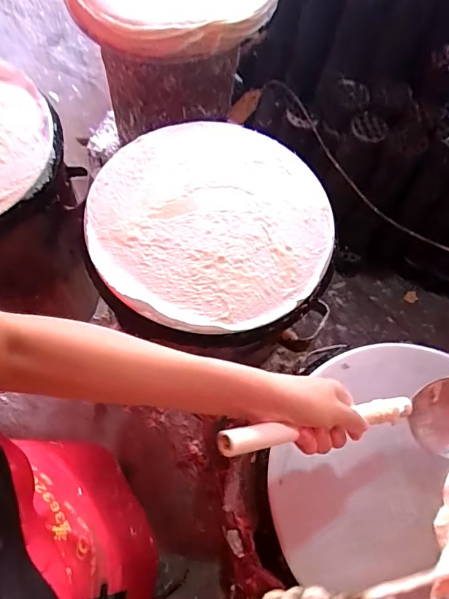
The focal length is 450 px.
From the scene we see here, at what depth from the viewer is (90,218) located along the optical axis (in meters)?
0.684

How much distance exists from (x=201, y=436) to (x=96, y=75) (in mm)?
1673

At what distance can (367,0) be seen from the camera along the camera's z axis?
1342mm

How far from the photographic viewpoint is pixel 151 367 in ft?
1.202

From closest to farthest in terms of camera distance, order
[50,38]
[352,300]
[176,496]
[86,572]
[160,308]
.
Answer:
1. [86,572]
2. [160,308]
3. [176,496]
4. [352,300]
5. [50,38]

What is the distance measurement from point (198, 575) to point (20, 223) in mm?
1067

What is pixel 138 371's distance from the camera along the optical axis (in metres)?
0.366

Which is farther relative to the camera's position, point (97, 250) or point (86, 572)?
point (97, 250)

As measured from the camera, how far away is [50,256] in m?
0.817

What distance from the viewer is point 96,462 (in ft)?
2.512

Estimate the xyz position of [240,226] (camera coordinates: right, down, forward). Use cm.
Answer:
(2.3, -10.8, 70.5)

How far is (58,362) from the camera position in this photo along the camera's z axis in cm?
35.3

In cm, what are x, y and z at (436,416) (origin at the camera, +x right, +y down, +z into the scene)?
(23.6, 13.3, 50.4)

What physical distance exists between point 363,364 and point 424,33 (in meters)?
1.223

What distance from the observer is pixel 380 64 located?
155.9cm

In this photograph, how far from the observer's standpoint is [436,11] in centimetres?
133.8

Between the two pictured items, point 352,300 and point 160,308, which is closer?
point 160,308

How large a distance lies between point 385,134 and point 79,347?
1.233m

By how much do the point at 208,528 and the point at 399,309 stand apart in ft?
3.340

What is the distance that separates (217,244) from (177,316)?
0.133 m

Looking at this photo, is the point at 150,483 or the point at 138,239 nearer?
the point at 138,239

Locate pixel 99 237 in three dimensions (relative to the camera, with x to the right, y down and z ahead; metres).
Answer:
(-0.188, -0.090, 0.671)

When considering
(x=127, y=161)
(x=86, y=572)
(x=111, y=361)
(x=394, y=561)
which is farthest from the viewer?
(x=127, y=161)
